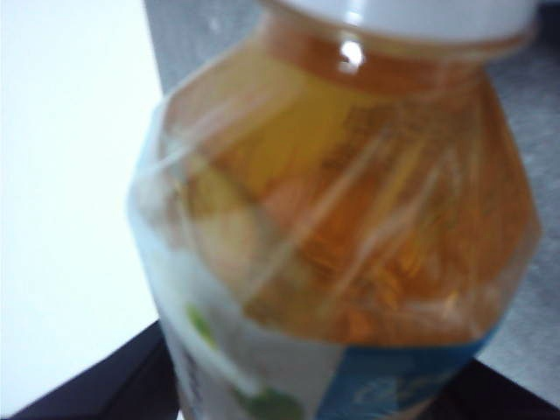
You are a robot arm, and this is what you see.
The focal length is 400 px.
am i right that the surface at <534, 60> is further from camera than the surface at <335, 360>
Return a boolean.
true
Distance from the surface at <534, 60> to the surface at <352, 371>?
15.2 cm
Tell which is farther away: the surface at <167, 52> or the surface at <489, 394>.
the surface at <167, 52>
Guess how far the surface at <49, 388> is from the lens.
68.4 cm
